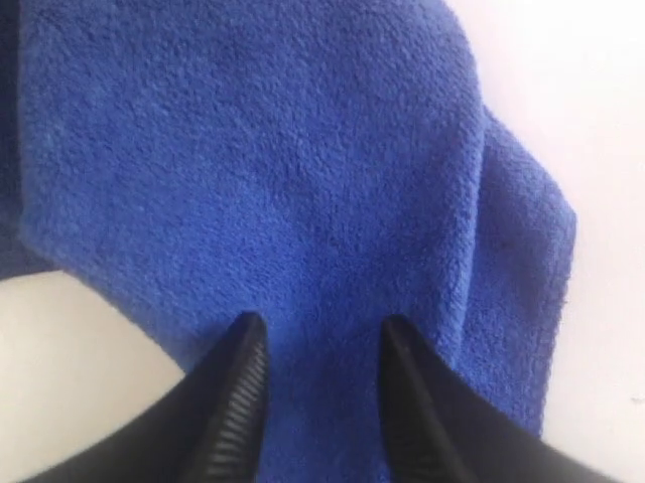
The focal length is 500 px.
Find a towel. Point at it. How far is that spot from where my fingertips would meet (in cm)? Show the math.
Where the fingertips would meet: at (319, 351), depth ≈ 12.0 cm
Towel: at (303, 151), depth ≈ 12.6 cm
Forward = object depth − fingertip depth = 12.6 − 12.0 = 0.6 cm
Right of the fingertips ≈ -0.4 cm
Down from the fingertips ≈ -4.9 cm
Total distance = √(forward² + right² + down²) = √(0.6² + (-0.4)² + (-4.9)²) = 5.0 cm
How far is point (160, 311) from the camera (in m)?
0.128
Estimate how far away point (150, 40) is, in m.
0.122
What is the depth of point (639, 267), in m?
0.147
